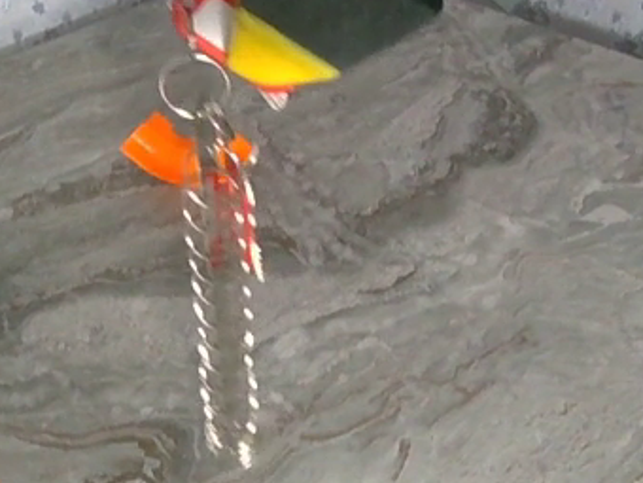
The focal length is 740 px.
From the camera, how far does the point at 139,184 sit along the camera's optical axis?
1.707 feet

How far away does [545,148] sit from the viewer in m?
0.548

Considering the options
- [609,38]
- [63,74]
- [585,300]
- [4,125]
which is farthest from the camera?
[609,38]

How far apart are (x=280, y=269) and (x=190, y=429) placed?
0.119 m

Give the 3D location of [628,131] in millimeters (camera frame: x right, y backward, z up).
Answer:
(239, -562, 85)

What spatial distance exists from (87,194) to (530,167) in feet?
1.018

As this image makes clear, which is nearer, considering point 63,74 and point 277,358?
point 277,358

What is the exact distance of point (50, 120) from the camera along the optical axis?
1.924 ft

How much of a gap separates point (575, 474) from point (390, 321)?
12.9 centimetres

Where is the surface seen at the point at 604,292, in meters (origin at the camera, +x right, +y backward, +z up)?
(0.169, -0.434, -0.030)

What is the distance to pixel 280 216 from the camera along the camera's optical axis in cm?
49.2

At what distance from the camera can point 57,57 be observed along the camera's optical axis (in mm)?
663

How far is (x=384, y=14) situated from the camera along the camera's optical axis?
20.6cm

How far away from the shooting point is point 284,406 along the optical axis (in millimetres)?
379

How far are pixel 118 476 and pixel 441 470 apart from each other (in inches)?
5.97

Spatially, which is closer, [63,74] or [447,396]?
[447,396]

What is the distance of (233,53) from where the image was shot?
22.8 centimetres
